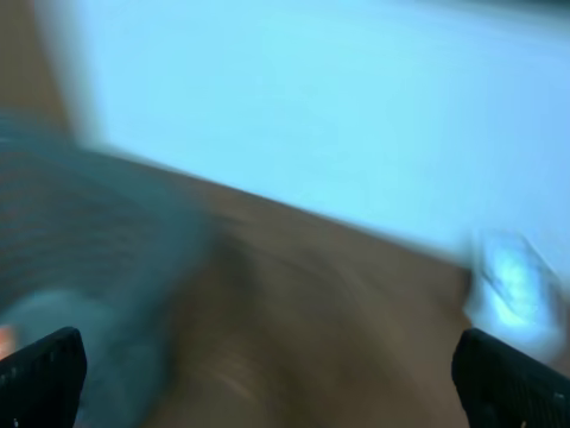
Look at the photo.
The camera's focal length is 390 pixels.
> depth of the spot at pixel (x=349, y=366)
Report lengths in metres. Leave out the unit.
0.507
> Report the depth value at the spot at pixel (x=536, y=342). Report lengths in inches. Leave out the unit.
21.3
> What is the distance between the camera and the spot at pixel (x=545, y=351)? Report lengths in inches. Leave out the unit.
22.0
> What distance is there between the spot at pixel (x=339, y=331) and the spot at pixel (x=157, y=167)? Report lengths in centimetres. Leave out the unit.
46.4
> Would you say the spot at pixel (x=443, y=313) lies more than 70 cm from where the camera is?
no
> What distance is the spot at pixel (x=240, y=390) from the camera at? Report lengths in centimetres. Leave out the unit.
46.6
